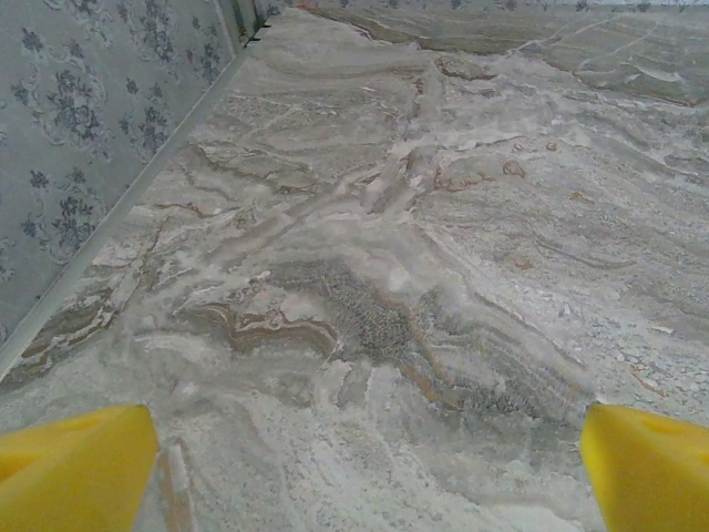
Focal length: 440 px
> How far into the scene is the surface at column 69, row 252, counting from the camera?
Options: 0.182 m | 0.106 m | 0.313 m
0.313 m
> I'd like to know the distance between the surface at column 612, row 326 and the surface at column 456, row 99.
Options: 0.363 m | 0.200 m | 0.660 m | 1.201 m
0.200 m
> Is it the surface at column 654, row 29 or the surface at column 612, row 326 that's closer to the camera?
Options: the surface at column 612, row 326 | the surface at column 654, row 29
the surface at column 612, row 326
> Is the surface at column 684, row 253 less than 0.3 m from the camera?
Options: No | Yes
Yes
